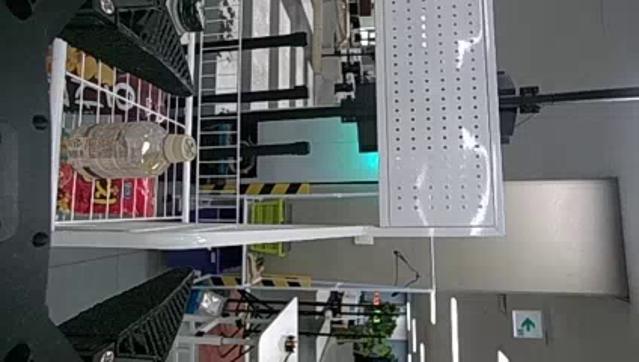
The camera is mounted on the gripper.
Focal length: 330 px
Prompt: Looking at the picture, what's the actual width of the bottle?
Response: 5.9 centimetres.

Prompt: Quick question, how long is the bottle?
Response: 13.2 centimetres.

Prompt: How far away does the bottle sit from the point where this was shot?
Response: 34.0 centimetres.

